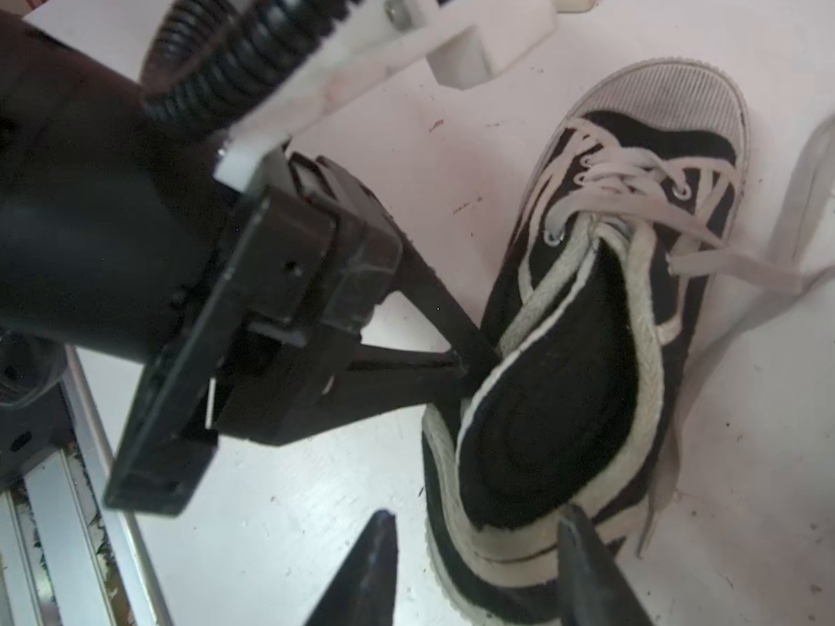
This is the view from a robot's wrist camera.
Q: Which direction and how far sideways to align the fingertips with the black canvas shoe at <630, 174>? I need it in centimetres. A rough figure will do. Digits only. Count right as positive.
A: 6
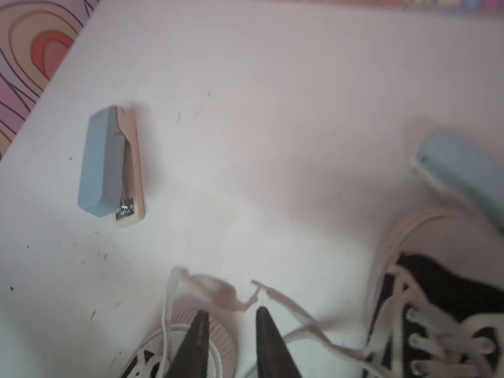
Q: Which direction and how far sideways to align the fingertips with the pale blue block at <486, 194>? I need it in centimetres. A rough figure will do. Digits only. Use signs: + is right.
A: 19
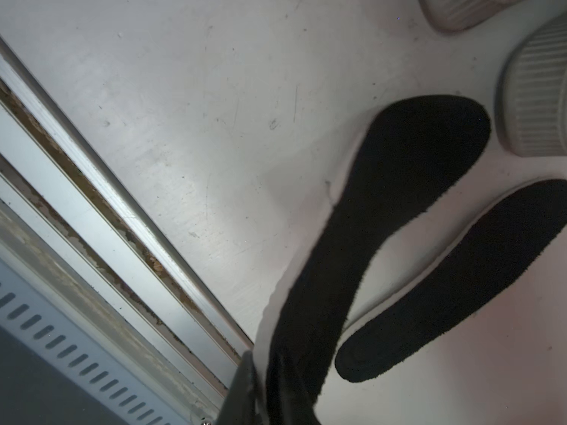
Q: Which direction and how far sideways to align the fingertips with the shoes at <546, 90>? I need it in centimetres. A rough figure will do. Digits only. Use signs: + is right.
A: 16
